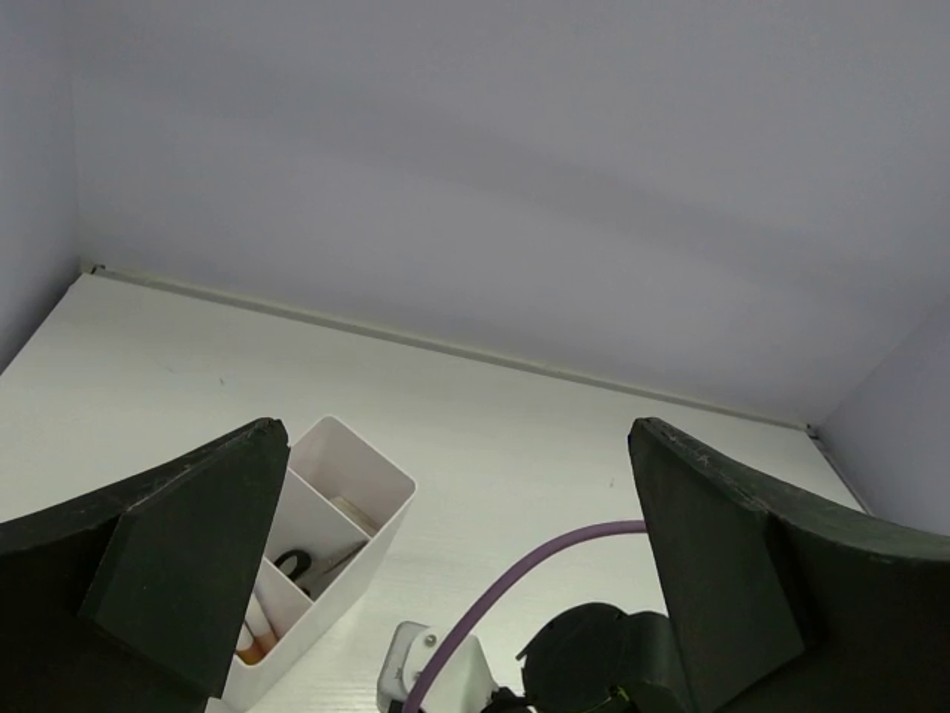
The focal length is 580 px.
- gripper advance needed to reach the box at (354, 486) (centimeters): 13.3
- the scissors at (308, 572) offset from the jaw tips along pointing direction (centimeters): 7.4
- the scissors at (308, 572) horizontal side vs hand: left
